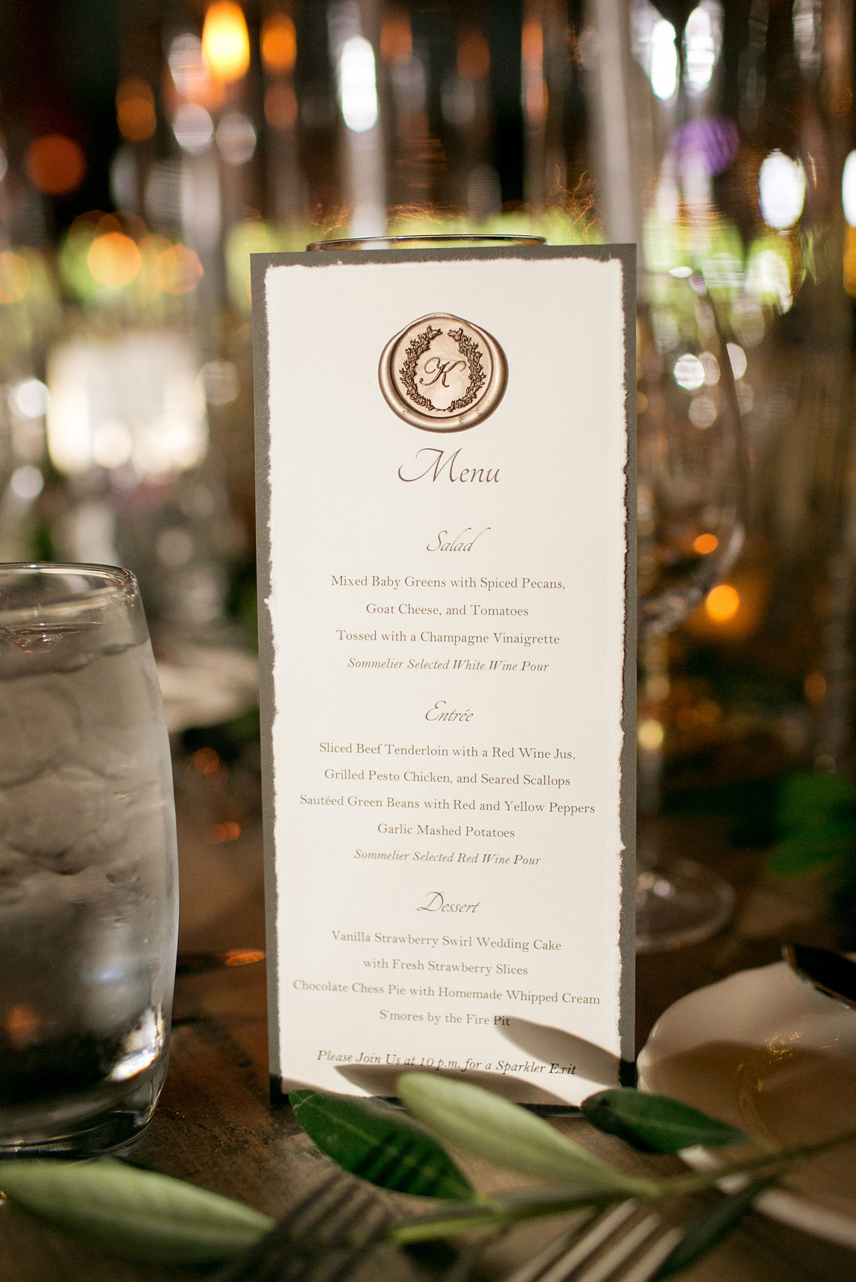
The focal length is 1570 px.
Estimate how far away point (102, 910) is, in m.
0.383
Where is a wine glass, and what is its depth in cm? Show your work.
Pixel: (683, 555)
Endpoints: (668, 945), (688, 268)
Apparent size = √((688 − 668)² + (945 − 268)²) = 677 px
Physical size ≈ 24.2 cm
Distance from the camera = focal length × physical size / apparent size = 1570 × 24.2 / 677 = 56.1 cm
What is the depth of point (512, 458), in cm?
38.3
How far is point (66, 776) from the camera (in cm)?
37.9
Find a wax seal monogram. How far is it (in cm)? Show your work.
Pixel: (442, 373)
Endpoints: (378, 371), (506, 377)
Apparent size = √((506 − 378)² + (377 − 371)²) = 128 px
Physical size ≈ 3.1 cm
Distance from the camera = focal length × physical size / apparent size = 1570 × 3.1 / 128 = 38.0 cm
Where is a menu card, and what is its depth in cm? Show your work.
Pixel: (445, 668)
Endpoints: (445, 252), (451, 1072)
Apparent size = √((451 − 445)² + (1072 − 252)²) = 820 px
Physical size ≈ 20.6 cm
Distance from the camera = focal length × physical size / apparent size = 1570 × 20.6 / 820 = 39.4 cm
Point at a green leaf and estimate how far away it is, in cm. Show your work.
Pixel: (505, 1135)
Endpoints: (398, 1086), (643, 1194)
Apparent size = √((643 − 398)² + (1194 − 1086)²) = 268 px
Physical size ≈ 5.9 cm
Distance from the camera = focal length × physical size / apparent size = 1570 × 5.9 / 268 = 34.6 cm
